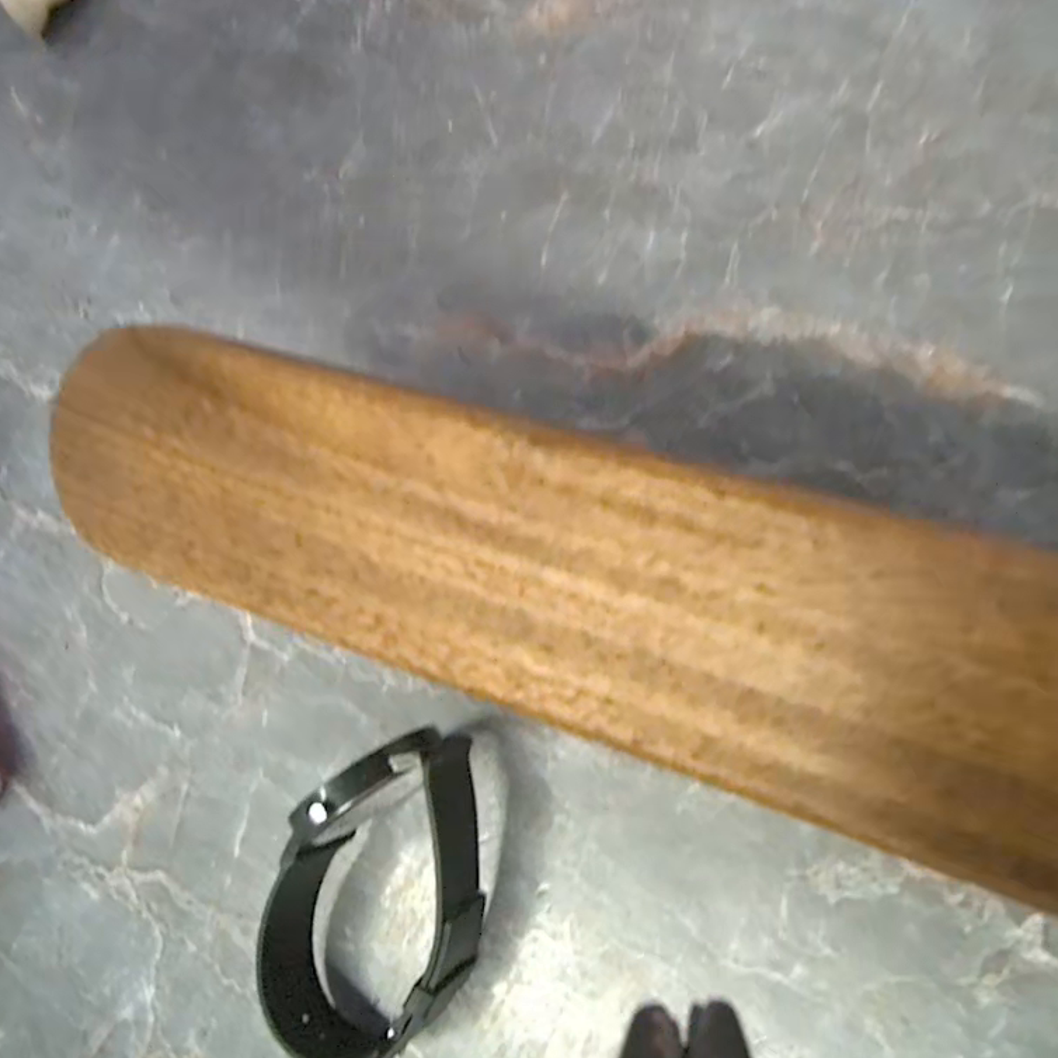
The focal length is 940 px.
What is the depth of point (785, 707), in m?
0.151
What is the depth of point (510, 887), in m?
0.243
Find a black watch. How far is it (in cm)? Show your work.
Location: (343, 1047)
Edges: (272, 889), (482, 912)
Size in pixels = √((482 - 272)² + (912 - 889)²) = 211 px
Actual size ≈ 5.5 cm
Distance = focal length · actual size / size in pixels = 940 · 5.5 / 211 = 24.5 cm
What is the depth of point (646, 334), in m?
0.263
